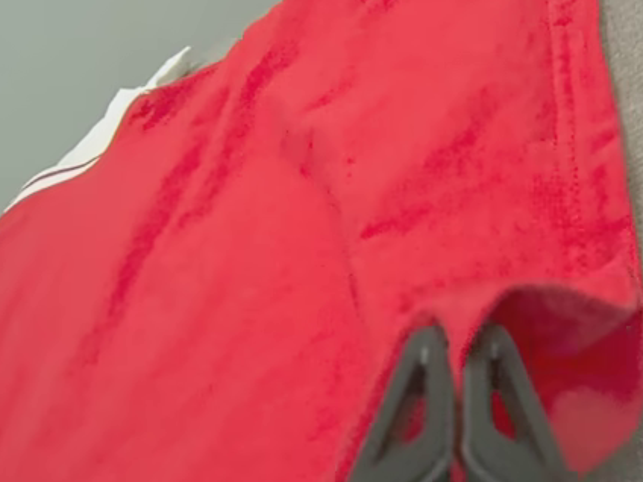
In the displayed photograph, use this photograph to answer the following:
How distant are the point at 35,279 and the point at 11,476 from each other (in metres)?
0.107

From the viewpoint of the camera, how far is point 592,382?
142 mm

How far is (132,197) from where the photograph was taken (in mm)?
341

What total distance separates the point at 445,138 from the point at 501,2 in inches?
2.15

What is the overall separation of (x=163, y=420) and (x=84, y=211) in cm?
16.1

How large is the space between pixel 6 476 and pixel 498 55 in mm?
240

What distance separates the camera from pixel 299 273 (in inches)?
9.38

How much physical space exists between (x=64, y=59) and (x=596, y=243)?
28.14 inches

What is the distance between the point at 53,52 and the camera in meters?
0.781

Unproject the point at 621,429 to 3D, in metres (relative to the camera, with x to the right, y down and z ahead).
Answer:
(0.058, 0.037, 0.139)

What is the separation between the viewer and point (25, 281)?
38.9cm

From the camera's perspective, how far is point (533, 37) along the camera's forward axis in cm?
21.1

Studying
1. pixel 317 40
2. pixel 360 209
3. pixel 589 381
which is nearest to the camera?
pixel 589 381

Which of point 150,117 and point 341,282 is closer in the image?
point 341,282

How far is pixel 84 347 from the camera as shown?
306 mm

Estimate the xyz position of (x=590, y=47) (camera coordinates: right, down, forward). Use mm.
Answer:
(73, -53, 200)

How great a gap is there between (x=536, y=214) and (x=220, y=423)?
0.376ft

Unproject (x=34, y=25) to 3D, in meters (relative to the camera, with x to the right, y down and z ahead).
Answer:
(-0.266, -0.203, 0.761)

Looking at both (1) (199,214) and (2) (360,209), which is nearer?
(2) (360,209)

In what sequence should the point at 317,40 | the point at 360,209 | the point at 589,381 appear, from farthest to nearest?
the point at 317,40
the point at 360,209
the point at 589,381

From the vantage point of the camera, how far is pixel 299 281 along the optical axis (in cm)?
23.7

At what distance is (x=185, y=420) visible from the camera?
24.2cm
